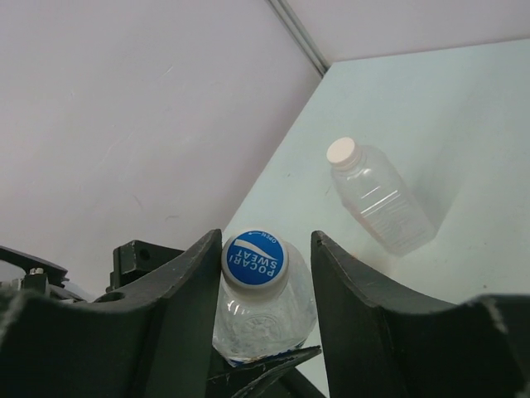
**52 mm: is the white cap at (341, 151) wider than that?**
no

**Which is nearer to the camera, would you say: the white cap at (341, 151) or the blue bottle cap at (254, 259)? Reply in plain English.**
The blue bottle cap, it seems.

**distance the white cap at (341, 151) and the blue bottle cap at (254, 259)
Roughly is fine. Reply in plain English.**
About 275 mm.

